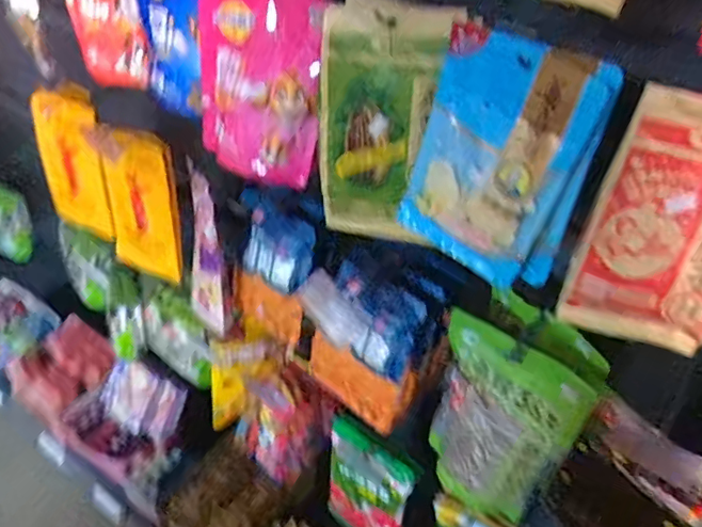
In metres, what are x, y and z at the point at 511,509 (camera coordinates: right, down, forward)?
(0.199, 0.305, 0.758)

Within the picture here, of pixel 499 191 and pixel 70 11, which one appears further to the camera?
pixel 70 11

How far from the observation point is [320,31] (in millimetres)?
632

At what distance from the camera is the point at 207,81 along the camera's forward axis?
0.73 metres

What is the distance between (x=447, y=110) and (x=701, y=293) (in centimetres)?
27.7

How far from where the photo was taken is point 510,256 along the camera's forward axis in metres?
0.59

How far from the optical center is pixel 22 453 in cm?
149.6

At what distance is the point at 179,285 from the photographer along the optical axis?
3.549 feet

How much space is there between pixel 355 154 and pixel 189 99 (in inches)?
12.02

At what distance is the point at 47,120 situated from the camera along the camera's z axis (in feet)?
3.45

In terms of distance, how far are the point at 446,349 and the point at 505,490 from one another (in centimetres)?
18.2

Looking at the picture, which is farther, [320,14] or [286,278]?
[286,278]

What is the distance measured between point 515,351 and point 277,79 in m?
0.40

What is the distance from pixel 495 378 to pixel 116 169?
0.68 meters

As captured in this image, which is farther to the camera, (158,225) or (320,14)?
(158,225)

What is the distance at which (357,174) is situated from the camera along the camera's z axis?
0.67m

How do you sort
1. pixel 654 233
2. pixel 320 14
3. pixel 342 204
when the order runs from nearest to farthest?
pixel 654 233 < pixel 320 14 < pixel 342 204

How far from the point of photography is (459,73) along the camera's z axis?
564 mm

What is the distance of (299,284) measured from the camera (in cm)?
83.9

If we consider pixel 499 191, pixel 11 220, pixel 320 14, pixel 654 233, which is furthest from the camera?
pixel 11 220

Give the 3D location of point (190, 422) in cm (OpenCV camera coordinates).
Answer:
(-35.4, 35.2, 134.8)

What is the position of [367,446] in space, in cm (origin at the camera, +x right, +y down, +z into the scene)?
(2.4, 27.0, 90.3)

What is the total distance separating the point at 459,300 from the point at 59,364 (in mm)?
1116
